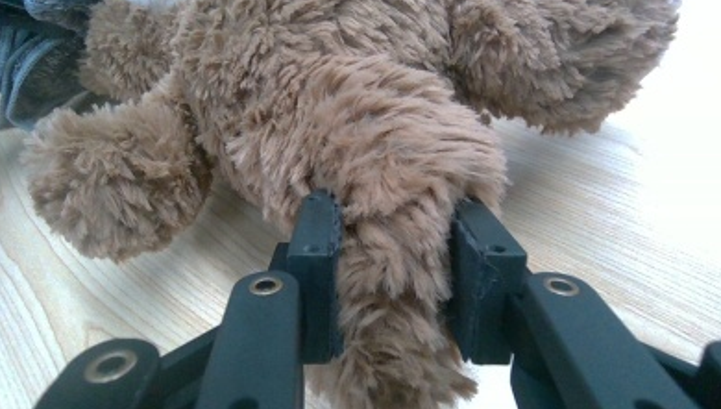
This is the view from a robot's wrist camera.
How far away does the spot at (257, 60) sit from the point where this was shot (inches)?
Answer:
4.5
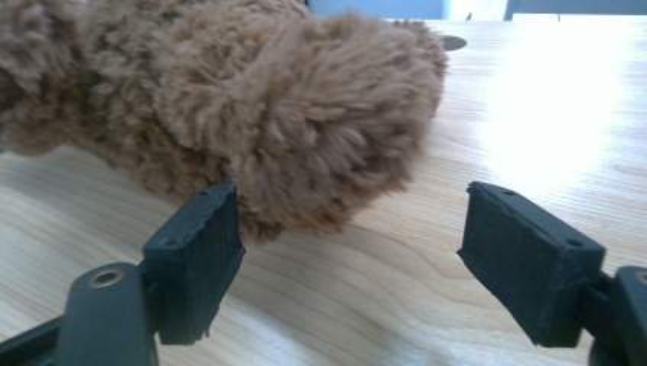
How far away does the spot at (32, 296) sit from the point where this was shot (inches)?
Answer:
6.7
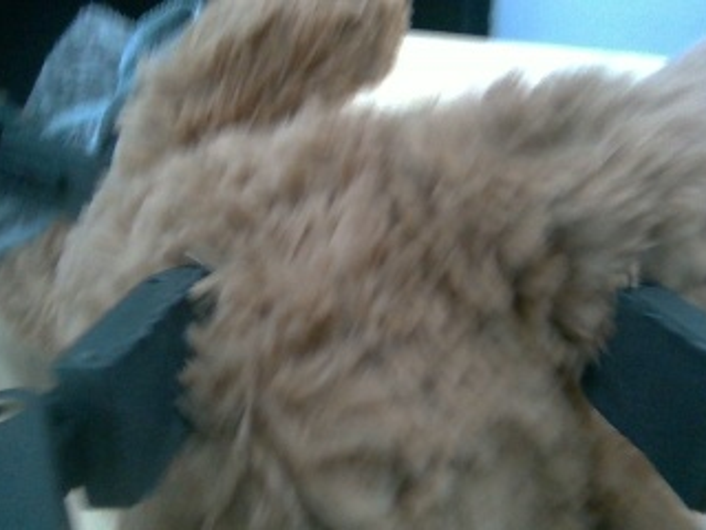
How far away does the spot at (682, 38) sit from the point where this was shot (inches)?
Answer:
56.7
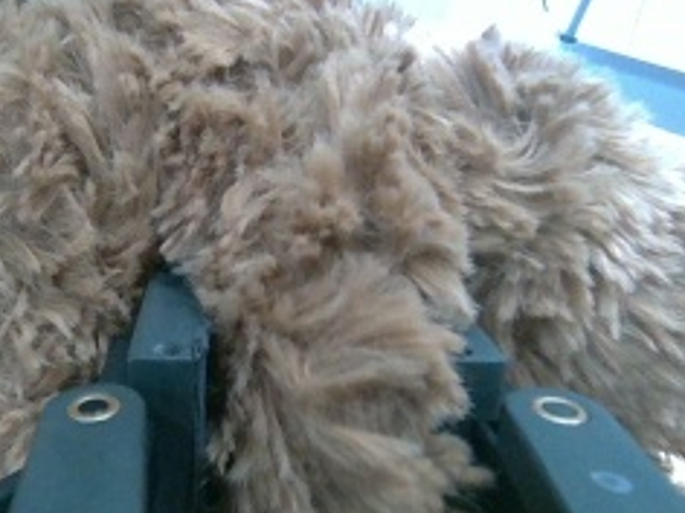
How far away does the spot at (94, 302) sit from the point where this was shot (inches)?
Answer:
3.2
